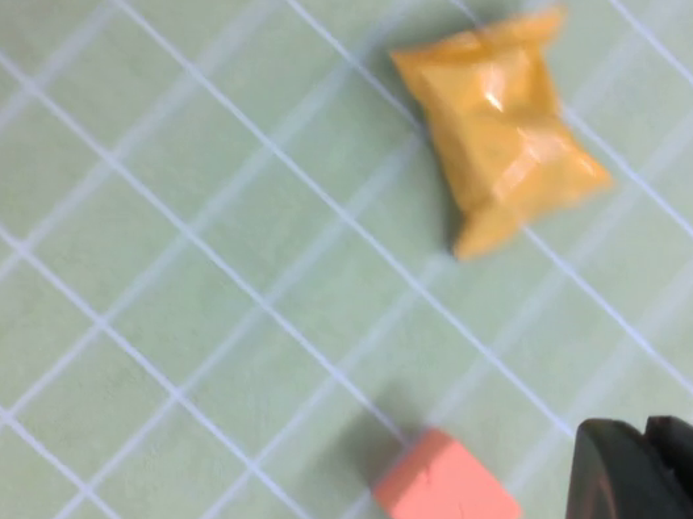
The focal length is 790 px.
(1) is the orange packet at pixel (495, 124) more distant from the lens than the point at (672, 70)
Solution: no
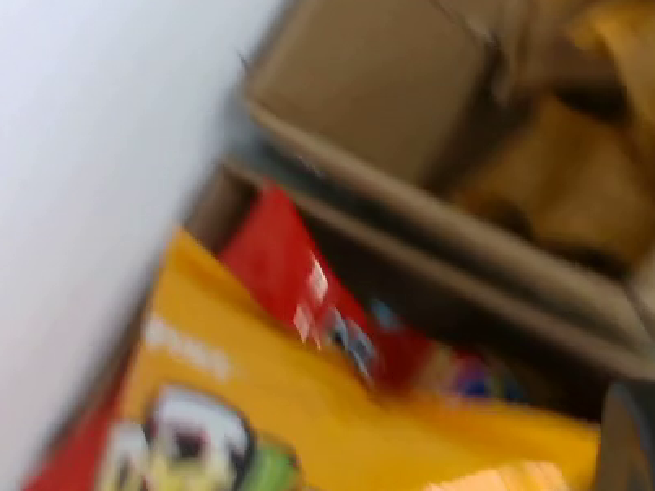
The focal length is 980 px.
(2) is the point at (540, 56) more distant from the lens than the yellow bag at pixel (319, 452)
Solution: yes
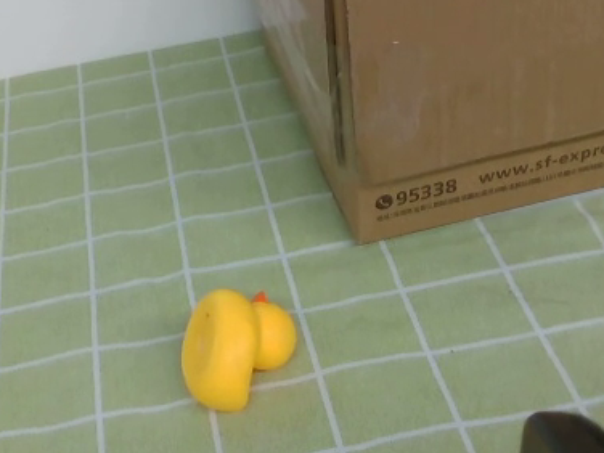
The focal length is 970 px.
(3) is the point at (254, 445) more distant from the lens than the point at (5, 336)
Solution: no
